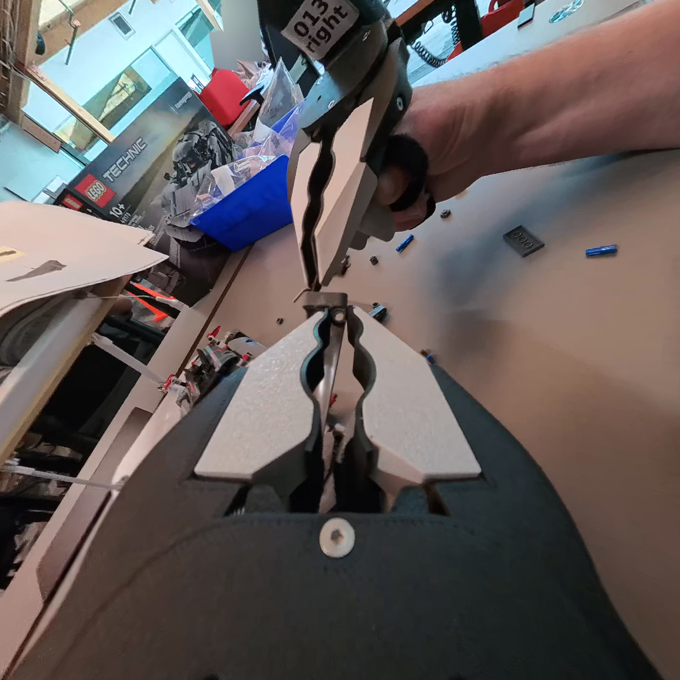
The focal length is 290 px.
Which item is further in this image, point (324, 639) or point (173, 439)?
point (173, 439)

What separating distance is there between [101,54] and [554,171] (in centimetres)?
805.7

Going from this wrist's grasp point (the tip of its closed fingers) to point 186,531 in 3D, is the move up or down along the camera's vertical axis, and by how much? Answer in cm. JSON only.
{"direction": "down", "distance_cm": 5.1}

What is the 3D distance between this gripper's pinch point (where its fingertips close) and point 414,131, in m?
0.125

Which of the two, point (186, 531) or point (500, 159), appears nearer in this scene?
point (186, 531)

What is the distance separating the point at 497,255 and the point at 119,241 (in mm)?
456

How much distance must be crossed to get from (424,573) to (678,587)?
0.158 metres

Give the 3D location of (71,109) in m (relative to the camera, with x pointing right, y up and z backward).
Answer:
(-4.573, 3.911, -4.850)

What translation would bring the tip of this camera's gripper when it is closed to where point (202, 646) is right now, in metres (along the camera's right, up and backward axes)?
(-0.019, -0.057, 0.113)

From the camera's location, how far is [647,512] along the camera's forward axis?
0.429 feet

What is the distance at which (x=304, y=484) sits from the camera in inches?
7.75

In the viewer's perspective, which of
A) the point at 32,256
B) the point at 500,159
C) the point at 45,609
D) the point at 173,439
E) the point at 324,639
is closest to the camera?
the point at 324,639

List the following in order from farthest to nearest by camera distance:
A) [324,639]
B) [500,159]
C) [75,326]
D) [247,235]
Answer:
1. [247,235]
2. [75,326]
3. [500,159]
4. [324,639]

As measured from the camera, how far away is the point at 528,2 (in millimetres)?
1275

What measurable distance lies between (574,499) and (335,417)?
0.544 ft

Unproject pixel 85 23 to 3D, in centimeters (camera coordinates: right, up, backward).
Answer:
(-436.3, 541.2, -488.5)

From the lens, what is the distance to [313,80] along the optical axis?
2185 mm

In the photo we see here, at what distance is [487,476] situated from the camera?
6.3cm

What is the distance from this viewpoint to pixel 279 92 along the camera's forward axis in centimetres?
52.1

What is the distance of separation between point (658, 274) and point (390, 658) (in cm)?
24.5

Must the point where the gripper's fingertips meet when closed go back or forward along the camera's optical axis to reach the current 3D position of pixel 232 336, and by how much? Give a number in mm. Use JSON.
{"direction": "forward", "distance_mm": 215}

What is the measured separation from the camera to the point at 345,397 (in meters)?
0.262

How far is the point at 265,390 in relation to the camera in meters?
0.085

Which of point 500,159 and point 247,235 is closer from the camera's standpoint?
point 500,159

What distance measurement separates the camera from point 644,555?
0.411 feet

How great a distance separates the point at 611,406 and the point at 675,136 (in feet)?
0.641

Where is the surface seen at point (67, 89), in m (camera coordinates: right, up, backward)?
(-4.653, 4.272, -4.870)
